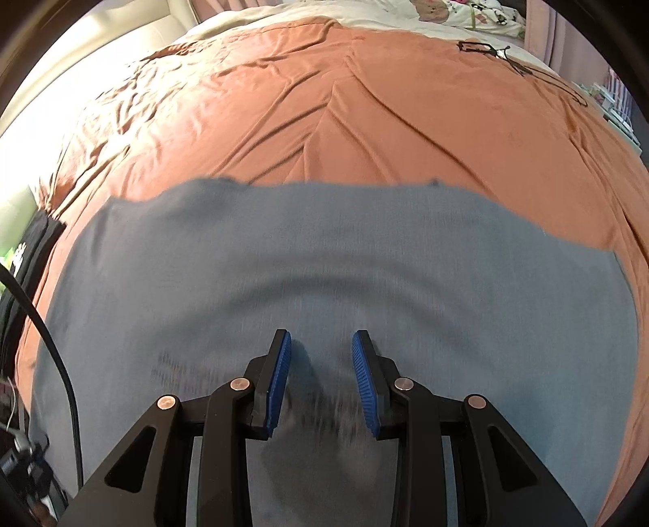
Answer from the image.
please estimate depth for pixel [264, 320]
118 millimetres

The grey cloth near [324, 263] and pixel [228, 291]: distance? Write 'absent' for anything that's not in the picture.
51 millimetres

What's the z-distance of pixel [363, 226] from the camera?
132 millimetres

